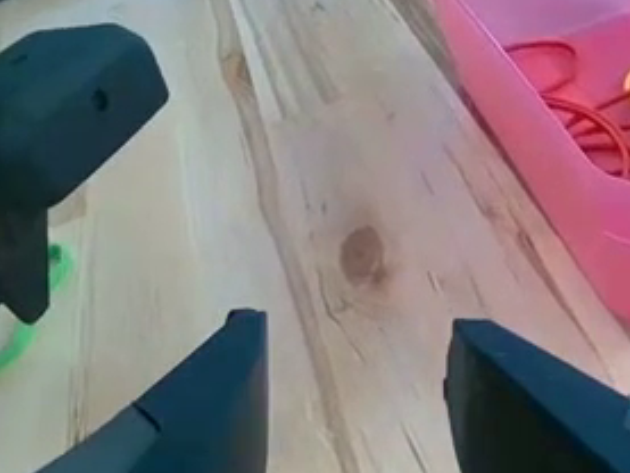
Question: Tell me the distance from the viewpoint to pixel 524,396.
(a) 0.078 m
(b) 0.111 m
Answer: (a) 0.078 m

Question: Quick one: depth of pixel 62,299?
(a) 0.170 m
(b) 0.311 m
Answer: (b) 0.311 m

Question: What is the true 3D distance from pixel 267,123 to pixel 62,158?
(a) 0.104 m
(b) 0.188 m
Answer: (b) 0.188 m

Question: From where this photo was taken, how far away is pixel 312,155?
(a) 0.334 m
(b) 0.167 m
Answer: (a) 0.334 m

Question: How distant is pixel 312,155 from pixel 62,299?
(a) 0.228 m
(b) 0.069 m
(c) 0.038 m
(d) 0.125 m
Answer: (d) 0.125 m

